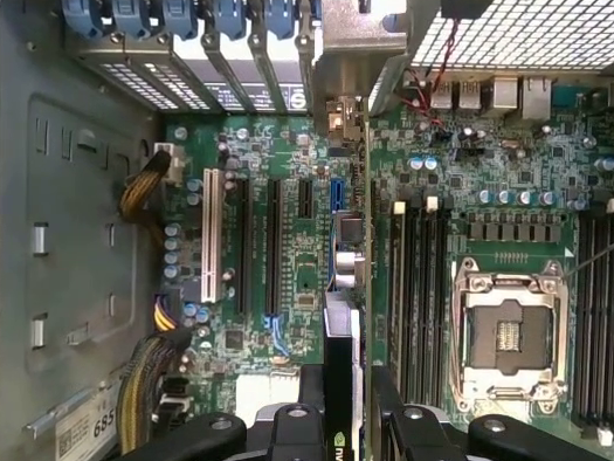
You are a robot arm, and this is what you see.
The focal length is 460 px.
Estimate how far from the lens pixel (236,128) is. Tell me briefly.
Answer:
Pixel (236,128) has a depth from the camera of 306 millimeters.
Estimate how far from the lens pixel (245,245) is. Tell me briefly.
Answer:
Pixel (245,245) has a depth from the camera of 305 millimeters.
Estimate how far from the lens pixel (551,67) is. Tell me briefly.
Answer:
Pixel (551,67) has a depth from the camera of 260 millimeters.
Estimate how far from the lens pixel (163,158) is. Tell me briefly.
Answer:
Pixel (163,158) has a depth from the camera of 256 millimeters.
